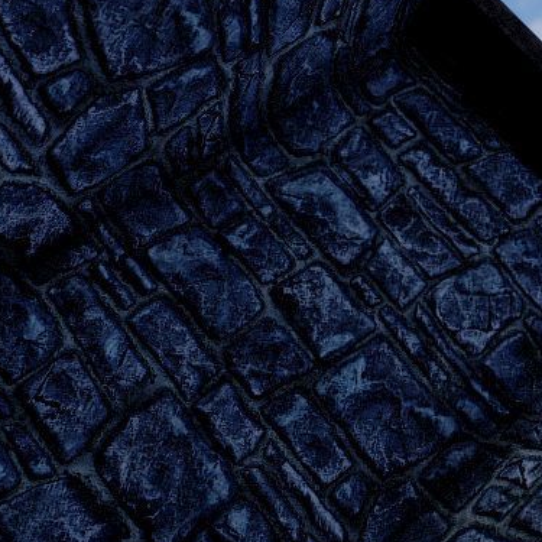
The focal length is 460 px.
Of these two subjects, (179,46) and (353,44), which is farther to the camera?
(353,44)

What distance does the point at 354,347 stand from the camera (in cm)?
312

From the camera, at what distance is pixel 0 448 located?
282cm

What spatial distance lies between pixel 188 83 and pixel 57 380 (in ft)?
6.58

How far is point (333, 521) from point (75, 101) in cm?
276

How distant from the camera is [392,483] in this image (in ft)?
9.08

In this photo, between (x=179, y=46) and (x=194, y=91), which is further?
(x=194, y=91)

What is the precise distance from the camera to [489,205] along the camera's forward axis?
3.60m

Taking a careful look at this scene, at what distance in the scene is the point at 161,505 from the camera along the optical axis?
2.70 meters

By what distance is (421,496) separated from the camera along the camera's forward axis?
271 centimetres

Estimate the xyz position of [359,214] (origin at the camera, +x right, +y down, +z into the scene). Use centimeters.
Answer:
(68, -41, 353)

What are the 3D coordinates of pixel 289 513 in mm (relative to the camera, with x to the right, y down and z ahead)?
(119, 1500, 2690)

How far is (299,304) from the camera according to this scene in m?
3.23

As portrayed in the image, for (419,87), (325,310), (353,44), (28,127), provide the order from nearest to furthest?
(28,127) → (325,310) → (353,44) → (419,87)

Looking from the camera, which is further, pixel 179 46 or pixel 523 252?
pixel 523 252

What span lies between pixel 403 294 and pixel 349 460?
1.24 meters

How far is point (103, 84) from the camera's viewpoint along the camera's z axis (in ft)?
8.63

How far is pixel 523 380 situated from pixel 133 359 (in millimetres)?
2678

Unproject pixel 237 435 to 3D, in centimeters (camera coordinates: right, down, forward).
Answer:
(-20, 106, 287)

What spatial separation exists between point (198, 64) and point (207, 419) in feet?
7.05

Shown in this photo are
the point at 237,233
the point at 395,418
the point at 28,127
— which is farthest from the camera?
the point at 237,233

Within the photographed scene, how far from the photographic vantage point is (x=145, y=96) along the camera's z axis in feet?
9.41

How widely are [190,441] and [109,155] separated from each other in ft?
6.03
